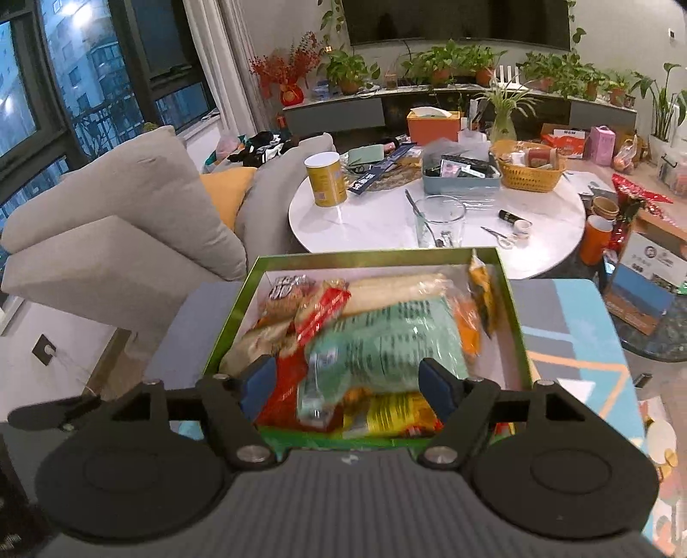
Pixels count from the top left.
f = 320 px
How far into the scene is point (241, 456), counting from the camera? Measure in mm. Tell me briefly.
Point (241, 456) has a depth from the camera of 54 millimetres.
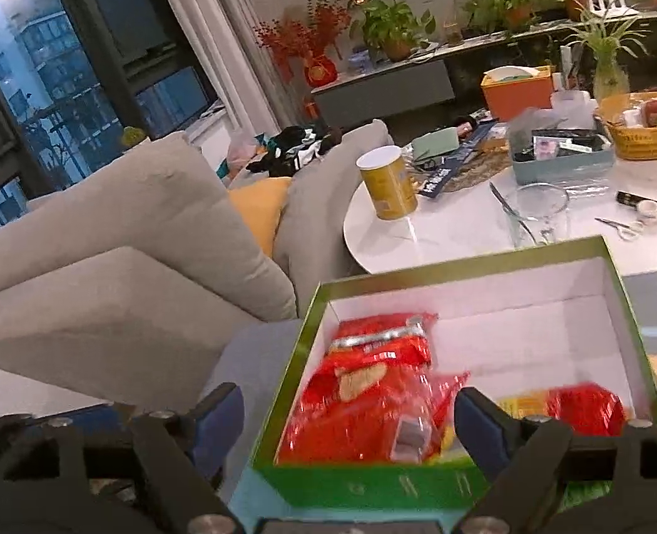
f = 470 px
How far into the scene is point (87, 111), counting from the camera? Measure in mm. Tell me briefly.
Point (87, 111) has a depth from the camera of 1534 millimetres.
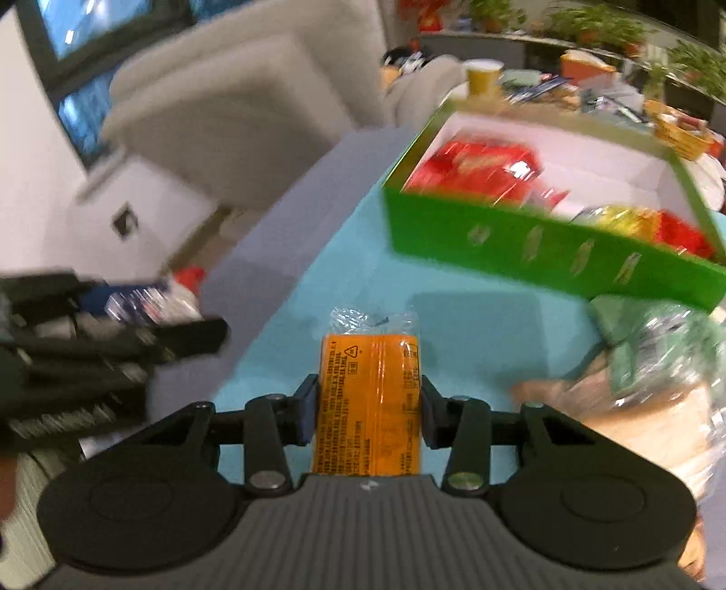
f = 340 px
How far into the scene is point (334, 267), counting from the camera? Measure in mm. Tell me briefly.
Point (334, 267) has a depth from the camera of 276 millimetres.
